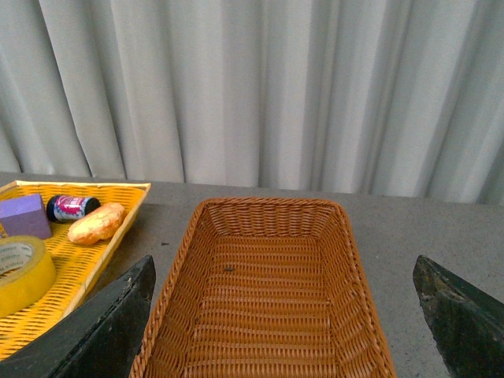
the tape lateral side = left
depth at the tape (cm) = 40.8
